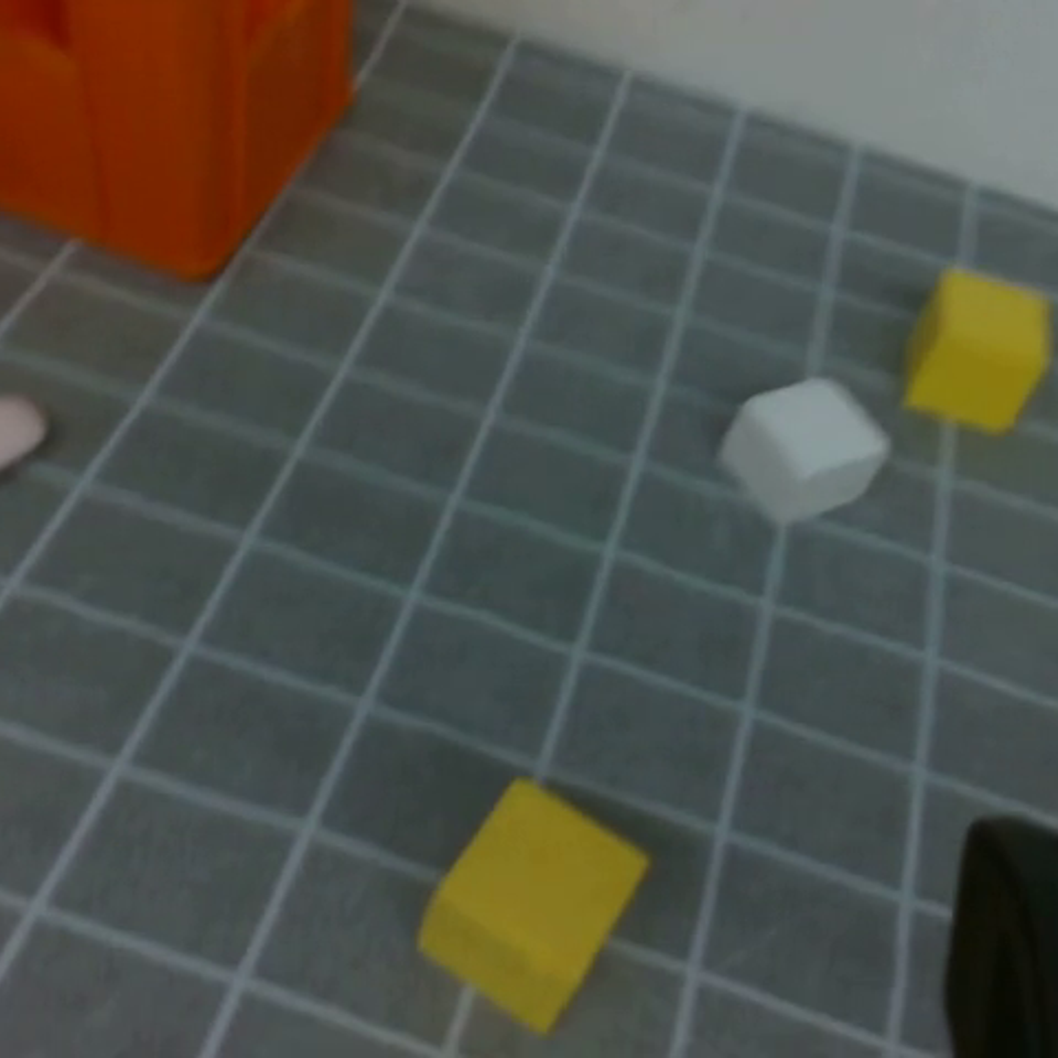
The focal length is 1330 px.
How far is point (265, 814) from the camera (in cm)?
31.7
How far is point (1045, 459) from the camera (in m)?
0.446
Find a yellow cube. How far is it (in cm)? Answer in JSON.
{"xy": [521, 915], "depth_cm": 27.6}
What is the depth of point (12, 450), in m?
0.363
